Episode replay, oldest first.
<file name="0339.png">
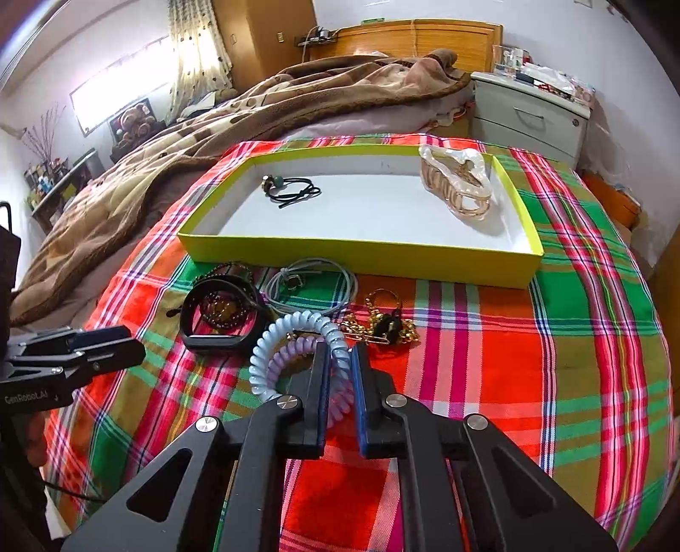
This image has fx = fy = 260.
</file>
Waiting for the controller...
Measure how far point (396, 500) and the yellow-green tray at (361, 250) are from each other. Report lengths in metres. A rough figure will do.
0.14

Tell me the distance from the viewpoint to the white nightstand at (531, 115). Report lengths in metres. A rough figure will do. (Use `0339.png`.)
0.49

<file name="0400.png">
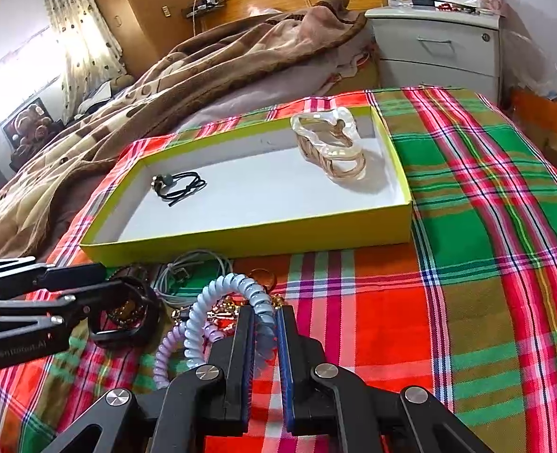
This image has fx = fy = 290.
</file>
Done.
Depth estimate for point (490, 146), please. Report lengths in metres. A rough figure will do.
0.22

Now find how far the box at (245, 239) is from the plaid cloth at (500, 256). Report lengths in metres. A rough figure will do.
0.17

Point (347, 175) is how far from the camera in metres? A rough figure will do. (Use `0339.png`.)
0.27

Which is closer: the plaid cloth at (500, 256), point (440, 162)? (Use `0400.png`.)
plaid cloth at (500, 256)

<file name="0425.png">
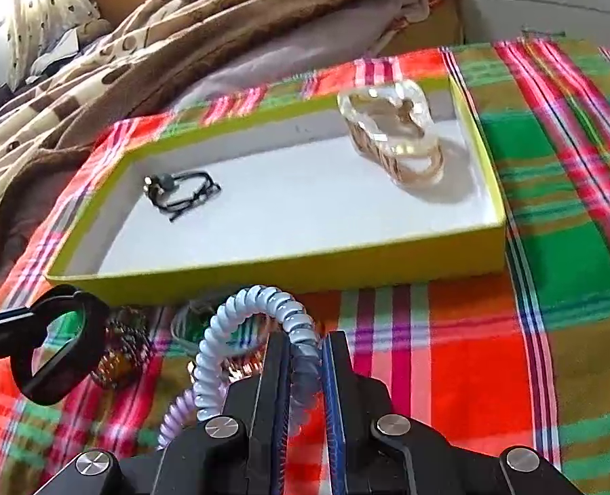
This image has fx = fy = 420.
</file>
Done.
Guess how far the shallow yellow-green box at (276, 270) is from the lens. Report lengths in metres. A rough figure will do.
0.20

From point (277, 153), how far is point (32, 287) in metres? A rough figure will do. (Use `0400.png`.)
0.26

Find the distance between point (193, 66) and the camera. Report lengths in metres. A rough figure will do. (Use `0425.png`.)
0.58

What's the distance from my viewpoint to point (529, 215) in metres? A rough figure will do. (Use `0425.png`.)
0.20

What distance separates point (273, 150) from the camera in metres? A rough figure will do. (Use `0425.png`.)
0.32

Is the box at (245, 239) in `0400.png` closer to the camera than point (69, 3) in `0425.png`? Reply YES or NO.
YES

